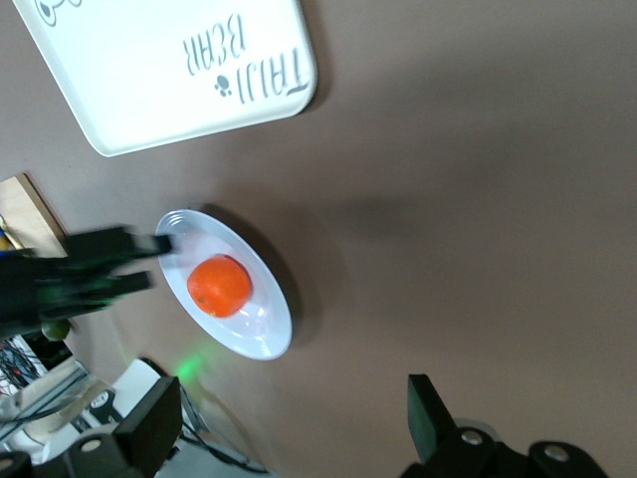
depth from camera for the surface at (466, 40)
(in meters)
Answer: 0.233 m
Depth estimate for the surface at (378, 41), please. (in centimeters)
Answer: 26.2 cm
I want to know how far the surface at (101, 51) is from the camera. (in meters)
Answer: 0.426 m
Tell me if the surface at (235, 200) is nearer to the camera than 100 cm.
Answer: Yep
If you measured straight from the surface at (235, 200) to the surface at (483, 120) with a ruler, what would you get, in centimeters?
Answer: 27.5 cm
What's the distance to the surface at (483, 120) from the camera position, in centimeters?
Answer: 25.0 cm
